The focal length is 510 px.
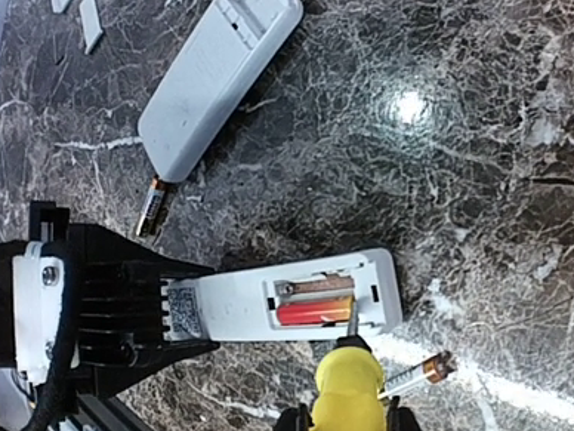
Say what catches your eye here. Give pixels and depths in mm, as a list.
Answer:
- yellow-handled screwdriver [345,379]: 118 mm

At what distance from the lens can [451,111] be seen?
19.5 centimetres

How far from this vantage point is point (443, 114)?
0.198 meters

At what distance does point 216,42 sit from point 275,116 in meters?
0.053

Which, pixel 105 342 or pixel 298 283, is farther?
pixel 298 283

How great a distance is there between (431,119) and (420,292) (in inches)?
2.87

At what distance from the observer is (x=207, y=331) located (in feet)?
0.870

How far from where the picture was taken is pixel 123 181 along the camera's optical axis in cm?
35.7

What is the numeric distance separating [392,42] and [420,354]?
0.137 m

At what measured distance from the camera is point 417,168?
0.206 metres

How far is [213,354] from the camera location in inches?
11.62

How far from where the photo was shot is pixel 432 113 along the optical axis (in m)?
0.201

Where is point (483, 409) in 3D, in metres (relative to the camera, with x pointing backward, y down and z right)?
(-0.189, 0.082, 0.079)

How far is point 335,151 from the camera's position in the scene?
0.233 meters

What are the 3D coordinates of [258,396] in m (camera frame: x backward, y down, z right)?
(-0.272, 0.101, -0.018)

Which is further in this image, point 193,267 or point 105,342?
point 193,267

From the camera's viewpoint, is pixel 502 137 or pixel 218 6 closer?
pixel 502 137

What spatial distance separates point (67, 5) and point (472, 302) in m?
0.448
